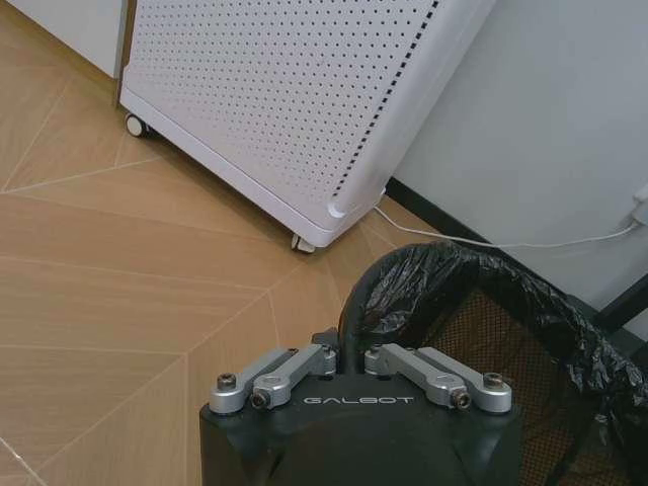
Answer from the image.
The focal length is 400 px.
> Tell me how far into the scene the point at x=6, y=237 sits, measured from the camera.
Around 0.561 m.
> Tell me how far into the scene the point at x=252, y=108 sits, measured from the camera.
Around 0.705 m.
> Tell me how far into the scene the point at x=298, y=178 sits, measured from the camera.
Around 0.716 m.
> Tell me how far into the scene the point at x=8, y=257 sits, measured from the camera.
Around 0.539 m.
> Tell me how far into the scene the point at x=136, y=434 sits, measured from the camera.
Around 0.445 m.
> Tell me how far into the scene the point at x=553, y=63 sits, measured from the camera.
Around 0.904 m.
